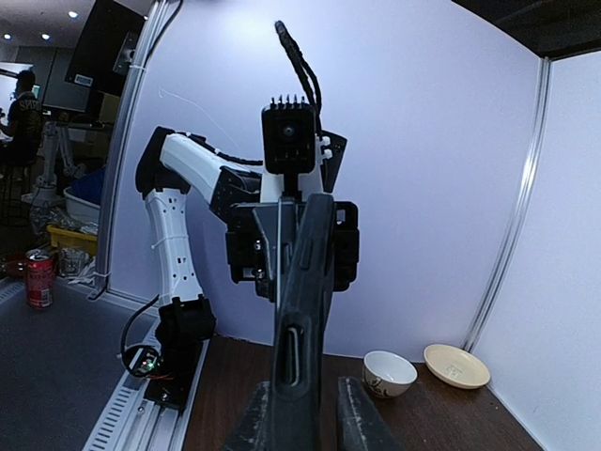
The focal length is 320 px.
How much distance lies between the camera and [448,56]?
65.5 cm

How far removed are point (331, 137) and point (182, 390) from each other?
17.69 inches

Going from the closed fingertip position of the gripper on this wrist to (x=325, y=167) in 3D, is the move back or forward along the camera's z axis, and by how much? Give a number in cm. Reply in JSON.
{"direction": "forward", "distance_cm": 20.7}

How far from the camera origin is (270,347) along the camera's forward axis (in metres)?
0.678

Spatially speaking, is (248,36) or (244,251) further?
(248,36)

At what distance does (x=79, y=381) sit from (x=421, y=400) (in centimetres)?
65.8

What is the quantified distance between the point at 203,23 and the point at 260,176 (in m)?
0.460

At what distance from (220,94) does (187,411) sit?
0.599 m

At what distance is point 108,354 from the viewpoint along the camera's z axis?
466mm

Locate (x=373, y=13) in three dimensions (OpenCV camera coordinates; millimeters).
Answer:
(157, -481, 612)

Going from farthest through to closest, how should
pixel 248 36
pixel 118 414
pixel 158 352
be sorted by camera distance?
1. pixel 248 36
2. pixel 158 352
3. pixel 118 414

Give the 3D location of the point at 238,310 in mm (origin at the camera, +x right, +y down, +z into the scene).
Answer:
(-152, 201, 707)

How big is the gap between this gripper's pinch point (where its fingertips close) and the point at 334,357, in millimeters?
663

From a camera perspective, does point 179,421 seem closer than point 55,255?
Yes

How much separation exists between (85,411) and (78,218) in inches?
24.88

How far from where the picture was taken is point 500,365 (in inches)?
26.91

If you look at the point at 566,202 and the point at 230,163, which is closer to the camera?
the point at 230,163

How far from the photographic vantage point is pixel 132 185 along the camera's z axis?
0.631m

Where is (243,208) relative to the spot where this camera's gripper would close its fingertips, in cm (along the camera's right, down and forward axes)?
(-4.6, -6.6, 13.6)

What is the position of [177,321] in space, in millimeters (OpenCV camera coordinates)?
(-192, 148, 437)

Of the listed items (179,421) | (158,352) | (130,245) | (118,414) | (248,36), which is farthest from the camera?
(130,245)

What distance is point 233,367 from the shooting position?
568mm

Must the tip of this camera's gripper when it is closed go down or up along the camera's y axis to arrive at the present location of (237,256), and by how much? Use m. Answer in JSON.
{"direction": "up", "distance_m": 0.028}

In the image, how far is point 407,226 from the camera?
730 mm

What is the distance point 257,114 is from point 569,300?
2.679 ft

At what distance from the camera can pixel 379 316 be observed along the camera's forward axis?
77.0 centimetres

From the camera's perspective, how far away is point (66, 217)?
0.765 meters
